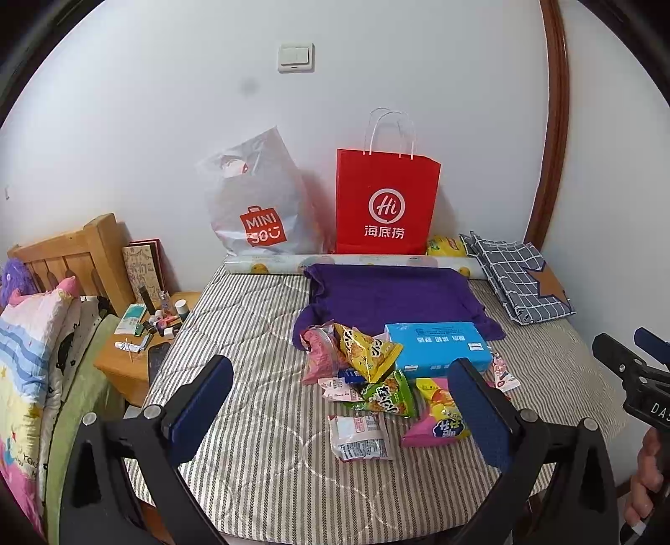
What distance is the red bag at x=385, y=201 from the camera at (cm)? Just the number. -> 55.6
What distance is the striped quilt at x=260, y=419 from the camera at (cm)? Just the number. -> 28.9
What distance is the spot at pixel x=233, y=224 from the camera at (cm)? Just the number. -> 53.8
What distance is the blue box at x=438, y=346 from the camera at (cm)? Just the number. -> 33.6
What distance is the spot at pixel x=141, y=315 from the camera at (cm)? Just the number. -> 65.1
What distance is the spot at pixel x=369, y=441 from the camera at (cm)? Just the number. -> 25.8
